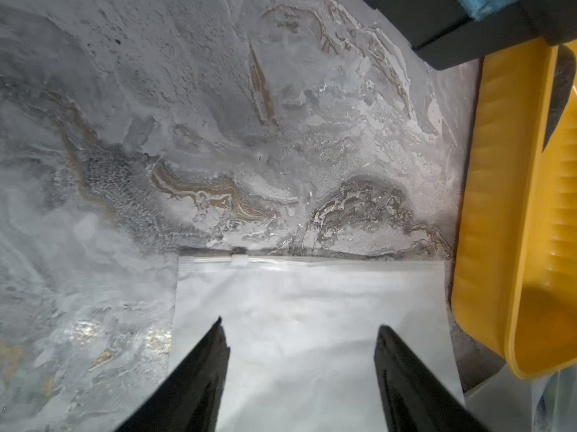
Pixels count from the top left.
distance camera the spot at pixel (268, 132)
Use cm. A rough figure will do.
18 cm

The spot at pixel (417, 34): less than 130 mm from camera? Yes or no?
No

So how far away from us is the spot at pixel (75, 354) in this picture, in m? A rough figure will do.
0.16 m

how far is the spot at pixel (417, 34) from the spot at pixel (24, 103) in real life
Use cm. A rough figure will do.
28 cm

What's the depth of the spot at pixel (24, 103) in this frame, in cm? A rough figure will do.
14 cm

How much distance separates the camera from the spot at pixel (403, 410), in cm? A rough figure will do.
7 cm

